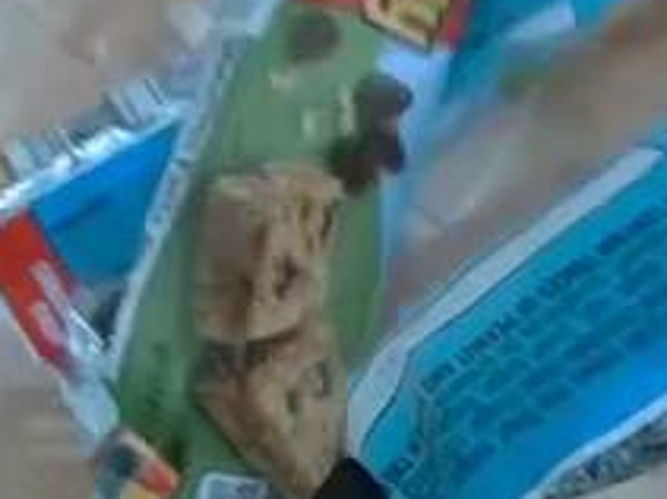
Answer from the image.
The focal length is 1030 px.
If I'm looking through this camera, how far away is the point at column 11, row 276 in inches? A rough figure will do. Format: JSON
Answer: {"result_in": 6}
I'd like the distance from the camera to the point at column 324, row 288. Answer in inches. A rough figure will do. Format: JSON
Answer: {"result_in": 5}
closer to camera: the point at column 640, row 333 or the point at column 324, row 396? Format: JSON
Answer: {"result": "point at column 640, row 333"}
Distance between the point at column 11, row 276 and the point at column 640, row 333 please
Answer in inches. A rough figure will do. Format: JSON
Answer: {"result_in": 4}
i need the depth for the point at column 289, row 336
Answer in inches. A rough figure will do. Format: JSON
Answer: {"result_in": 5}
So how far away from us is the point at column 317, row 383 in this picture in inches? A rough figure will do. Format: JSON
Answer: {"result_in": 5}
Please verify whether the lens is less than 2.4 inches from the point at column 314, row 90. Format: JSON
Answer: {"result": false}
